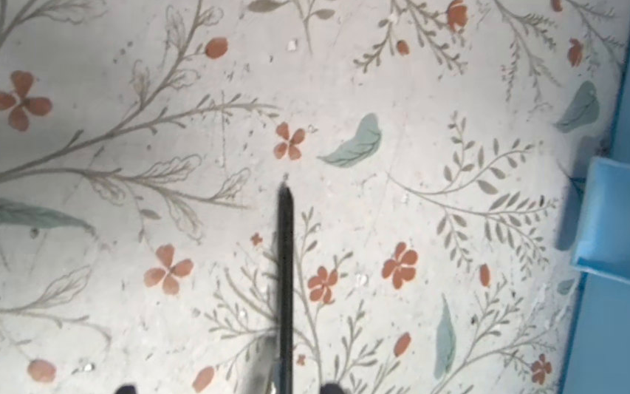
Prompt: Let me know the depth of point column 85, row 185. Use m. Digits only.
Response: 0.130

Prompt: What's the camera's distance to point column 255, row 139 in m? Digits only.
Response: 0.159

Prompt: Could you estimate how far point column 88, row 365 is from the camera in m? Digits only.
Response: 0.139

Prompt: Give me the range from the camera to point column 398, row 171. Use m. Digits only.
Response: 0.197

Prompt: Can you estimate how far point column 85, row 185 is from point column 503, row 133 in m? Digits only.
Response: 0.173

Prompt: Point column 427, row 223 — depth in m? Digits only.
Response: 0.209

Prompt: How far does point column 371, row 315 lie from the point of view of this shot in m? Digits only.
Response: 0.199

